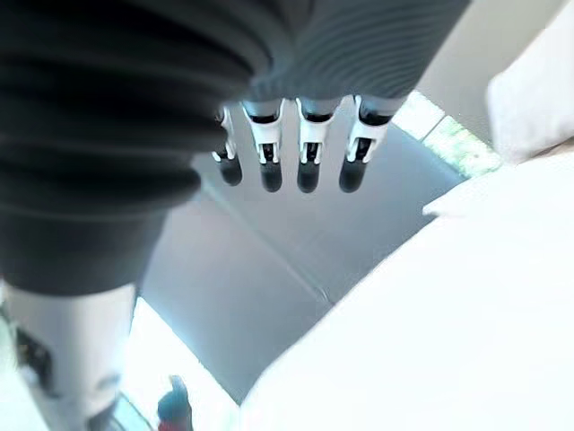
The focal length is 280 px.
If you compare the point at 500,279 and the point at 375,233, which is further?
the point at 375,233

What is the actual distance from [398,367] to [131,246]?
6.09 inches

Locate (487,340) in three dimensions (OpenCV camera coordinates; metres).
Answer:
(0.107, 0.056, 0.142)

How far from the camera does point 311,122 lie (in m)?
0.151

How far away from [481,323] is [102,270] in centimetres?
17.5

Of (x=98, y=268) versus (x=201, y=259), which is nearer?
(x=98, y=268)

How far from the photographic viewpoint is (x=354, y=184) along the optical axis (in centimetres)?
18.9

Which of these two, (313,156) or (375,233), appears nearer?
(313,156)

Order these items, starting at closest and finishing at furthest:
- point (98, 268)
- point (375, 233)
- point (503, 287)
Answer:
point (98, 268), point (503, 287), point (375, 233)

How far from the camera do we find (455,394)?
0.132m

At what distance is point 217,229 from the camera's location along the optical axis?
98.8 centimetres

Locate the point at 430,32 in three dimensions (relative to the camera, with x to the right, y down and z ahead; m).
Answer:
(0.045, -0.056, 0.080)

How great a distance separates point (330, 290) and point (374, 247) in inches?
7.89

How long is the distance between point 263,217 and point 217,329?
0.434 meters

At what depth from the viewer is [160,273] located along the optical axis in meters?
1.044

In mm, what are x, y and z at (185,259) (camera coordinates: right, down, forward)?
(-318, 107, 1019)

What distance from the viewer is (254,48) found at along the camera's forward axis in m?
0.057

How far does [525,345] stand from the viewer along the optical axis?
13.0cm

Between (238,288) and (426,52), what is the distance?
0.953 meters

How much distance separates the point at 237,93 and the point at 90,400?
97 mm

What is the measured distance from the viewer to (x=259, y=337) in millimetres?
989

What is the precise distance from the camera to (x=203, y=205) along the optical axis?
39.13 inches

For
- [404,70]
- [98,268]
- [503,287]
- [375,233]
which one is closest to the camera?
[98,268]
